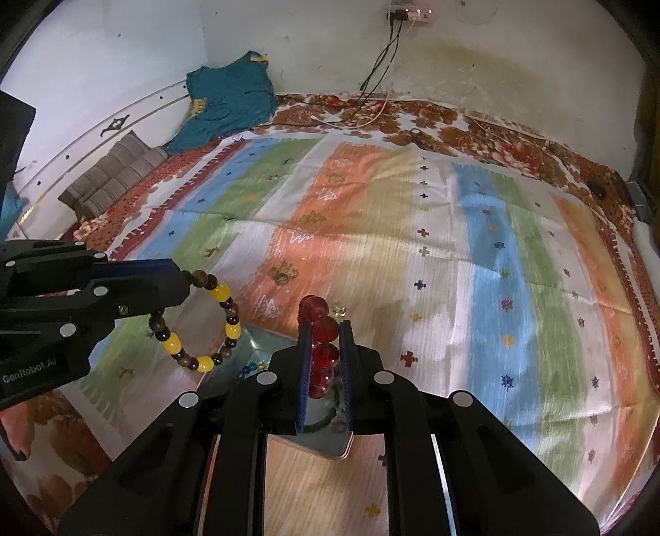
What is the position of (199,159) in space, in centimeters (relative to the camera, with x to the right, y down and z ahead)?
(-40.0, -34.2, 65.8)

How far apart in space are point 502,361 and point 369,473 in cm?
21.0

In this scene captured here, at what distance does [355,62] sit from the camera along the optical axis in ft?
2.464

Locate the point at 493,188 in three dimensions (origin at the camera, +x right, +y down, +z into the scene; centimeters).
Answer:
(39.8, -19.8, 50.1)

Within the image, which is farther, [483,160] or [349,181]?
[483,160]

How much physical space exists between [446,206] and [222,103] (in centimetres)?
89.7

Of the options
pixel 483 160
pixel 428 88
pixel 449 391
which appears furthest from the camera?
pixel 428 88

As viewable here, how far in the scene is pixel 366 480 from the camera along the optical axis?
174mm

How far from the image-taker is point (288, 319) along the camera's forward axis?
31.3 cm

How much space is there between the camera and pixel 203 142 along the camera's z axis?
0.733 metres

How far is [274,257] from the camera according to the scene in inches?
14.97

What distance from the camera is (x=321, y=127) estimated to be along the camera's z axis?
0.733 meters

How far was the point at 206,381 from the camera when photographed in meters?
0.199

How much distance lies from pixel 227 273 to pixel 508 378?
412mm

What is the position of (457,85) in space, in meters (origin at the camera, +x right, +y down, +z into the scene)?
(0.483, -0.696, 0.674)

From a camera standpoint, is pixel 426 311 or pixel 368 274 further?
pixel 368 274

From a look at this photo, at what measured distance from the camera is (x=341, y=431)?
216 millimetres

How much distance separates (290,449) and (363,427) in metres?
0.195

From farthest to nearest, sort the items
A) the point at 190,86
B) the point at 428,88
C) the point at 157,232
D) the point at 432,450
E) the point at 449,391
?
the point at 190,86
the point at 428,88
the point at 157,232
the point at 449,391
the point at 432,450

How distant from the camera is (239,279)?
347mm

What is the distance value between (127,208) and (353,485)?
76.7 centimetres

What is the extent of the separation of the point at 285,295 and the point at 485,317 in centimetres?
27.7

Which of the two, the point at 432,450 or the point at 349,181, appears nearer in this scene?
the point at 432,450
